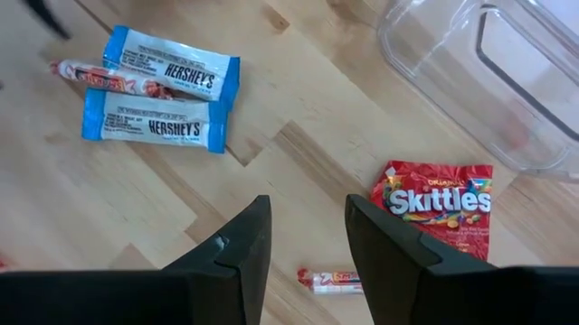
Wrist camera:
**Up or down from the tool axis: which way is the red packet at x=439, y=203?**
down

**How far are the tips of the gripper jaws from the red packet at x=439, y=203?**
4.0 inches

